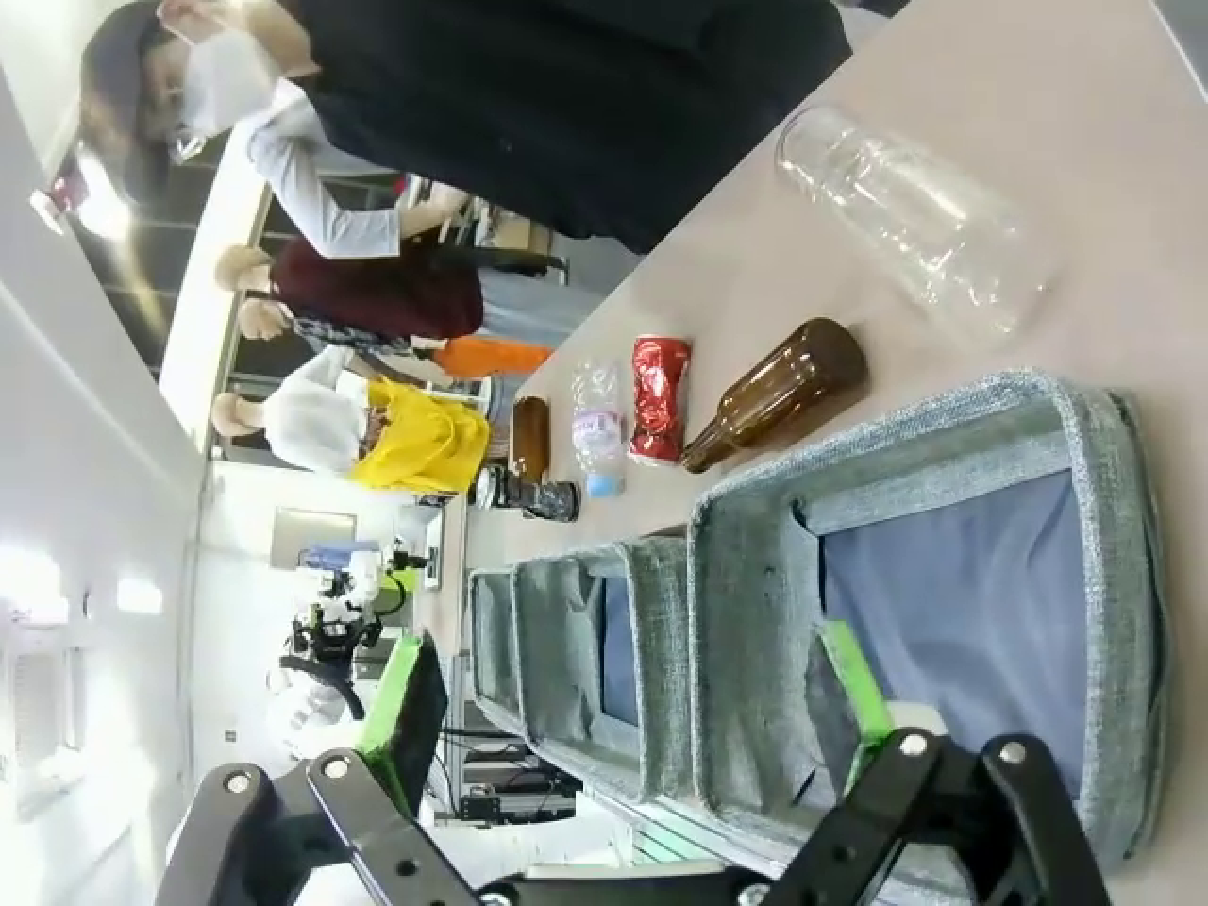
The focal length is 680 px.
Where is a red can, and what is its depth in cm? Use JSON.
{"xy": [661, 357], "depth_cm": 64.8}
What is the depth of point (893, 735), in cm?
9.6
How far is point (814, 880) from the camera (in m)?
0.070
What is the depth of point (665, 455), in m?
0.651
